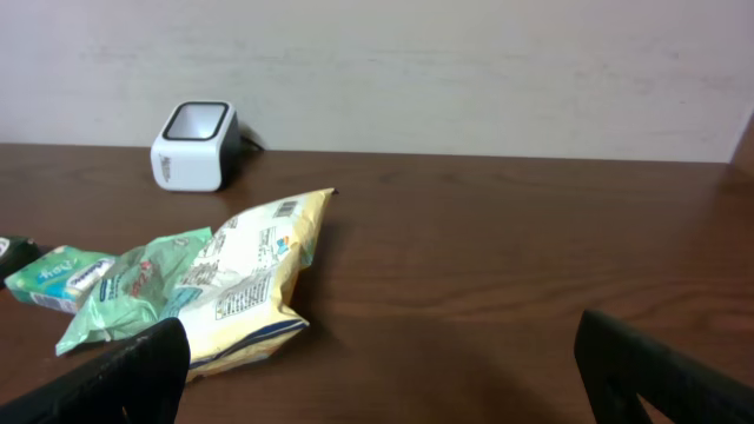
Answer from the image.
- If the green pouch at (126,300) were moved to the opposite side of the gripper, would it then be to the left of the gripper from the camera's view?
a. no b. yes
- a. no
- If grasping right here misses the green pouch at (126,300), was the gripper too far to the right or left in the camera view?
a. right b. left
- a. right
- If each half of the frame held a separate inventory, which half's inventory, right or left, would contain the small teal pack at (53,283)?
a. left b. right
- a. left
